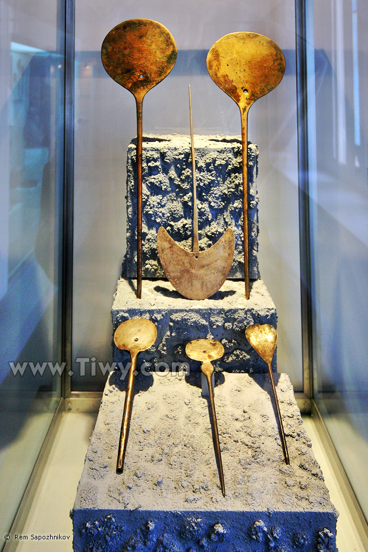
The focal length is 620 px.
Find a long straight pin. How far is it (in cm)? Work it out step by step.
Location: (207, 369)
Edge pixels: (202, 339), (224, 495)
Span in pixels = sqrt((224 - 202)**2 + (495 - 339)**2) = 158 px
True span ~ 15.2 cm
Depth = focal length * true span / span in pixels = 620 * 15.2 / 158 = 59.6 cm
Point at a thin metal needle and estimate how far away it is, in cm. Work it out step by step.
Location: (194, 179)
Edge pixels: (189, 84), (197, 252)
Span in pixels = sqrt((197 - 189)**2 + (252 - 84)**2) = 168 px
True span ~ 17.3 cm
Depth = focal length * true span / span in pixels = 620 * 17.3 / 168 = 63.8 cm
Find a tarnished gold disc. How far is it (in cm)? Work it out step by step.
Location: (245, 66)
Edge pixels: (207, 57), (283, 75)
Span in pixels = sqrt((283 - 207)**2 + (75 - 57)**2) = 78 px
True span ~ 8.3 cm
Depth = focal length * true span / span in pixels = 620 * 8.3 / 78 = 66.0 cm
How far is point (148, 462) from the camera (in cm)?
51.7
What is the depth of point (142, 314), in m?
0.606
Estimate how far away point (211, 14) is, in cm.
72.0
